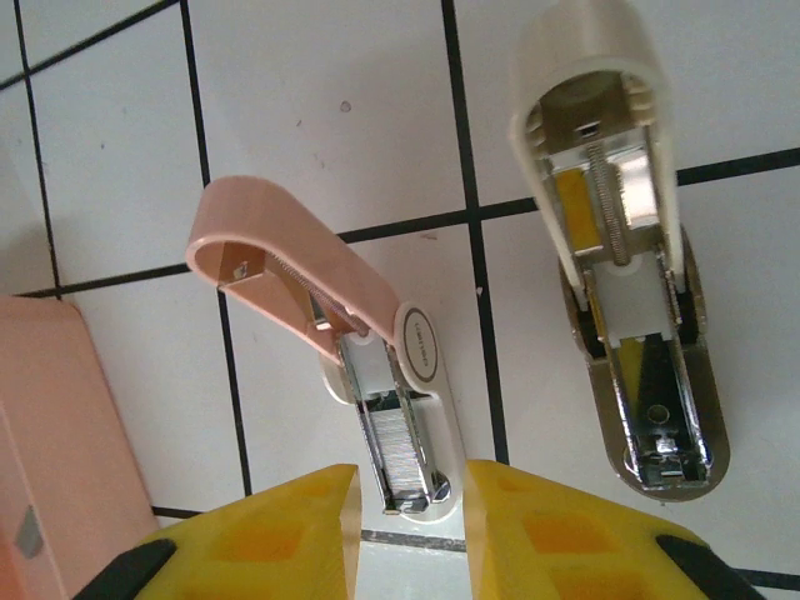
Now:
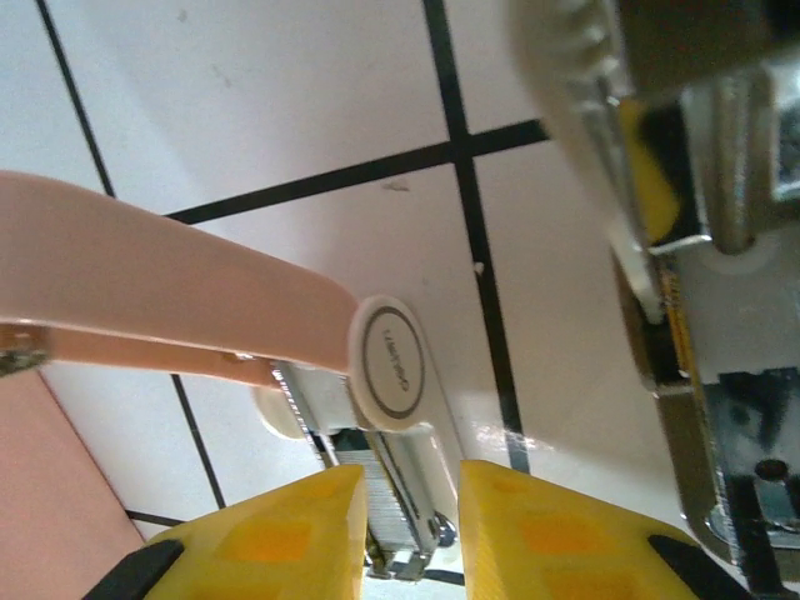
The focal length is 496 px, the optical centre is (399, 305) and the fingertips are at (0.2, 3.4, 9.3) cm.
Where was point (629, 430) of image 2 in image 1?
[573, 405]
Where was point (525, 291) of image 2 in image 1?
[509, 308]
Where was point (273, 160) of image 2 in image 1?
[349, 215]
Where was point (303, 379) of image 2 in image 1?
[355, 354]
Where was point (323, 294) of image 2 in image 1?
[383, 289]
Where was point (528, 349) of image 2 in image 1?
[509, 347]
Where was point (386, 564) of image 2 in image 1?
[396, 508]
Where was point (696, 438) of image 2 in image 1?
[613, 397]
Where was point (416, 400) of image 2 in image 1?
[433, 373]
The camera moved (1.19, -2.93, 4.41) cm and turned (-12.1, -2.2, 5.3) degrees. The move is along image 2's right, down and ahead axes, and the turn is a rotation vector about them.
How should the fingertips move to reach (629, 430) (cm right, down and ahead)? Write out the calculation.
In image 1: (573, 405)
Lens distortion: small
Without the rotation = (573, 405) rotated by (12.1, 2.2, -5.3) degrees = (595, 282)
Shift in y = 282 - 430 = -148 px
Pixels from centre = 282 - 305 = -23 px
Depth = (focal length · move down - pixels from centre · move ahead) / shift = (496 · (-2.93) - (-23) · 4.41) / (-148) = (-1453.28 - (-101.43)) / (-148) = -1351.85 / (-148) = 9.1 cm
Right of the camera = (x - centre x) · depth / focal length = (629 - 399) · 9.1 / 496 = 4.2 cm
Down from the camera = (y - centre y) · depth / focal length = (430 - 305) · 9.1 / 496 = 2.3 cm
Offset = (right, down, depth) - fingertips = (4.2, 2.3, 9.1) - (0.2, 3.4, 9.3) = (4.0, -1.1, -0.2) cm
Is that point where the fingertips would close? maybe
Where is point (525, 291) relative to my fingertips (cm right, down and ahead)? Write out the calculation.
In image 1: (509, 308)
Lens distortion: small
Without the rotation = (509, 308) rotated by (12.1, 2.2, -5.3) degrees = (527, 190)
Shift in y = 190 - 291 = -101 px
Pixels from centre = 190 - 305 = -115 px
Depth = (focal length · move down - pixels from centre · move ahead) / shift = (496 · (-2.93) - (-115) · 4.41) / (-101) = (-1453.28 - (-507.15)) / (-101) = -946.13 / (-101) = 9.4 cm
Right of the camera = (x - centre x) · depth / focal length = (525 - 399) · 9.4 / 496 = 2.4 cm
Down from the camera = (y - centre y) · depth / focal length = (291 - 305) · 9.4 / 496 = -0.3 cm
Offset = (right, down, depth) - fingertips = (2.4, -0.3, 9.4) - (0.2, 3.4, 9.3) = (2.2, -3.7, 0.1) cm
Is that point where the fingertips would close? no
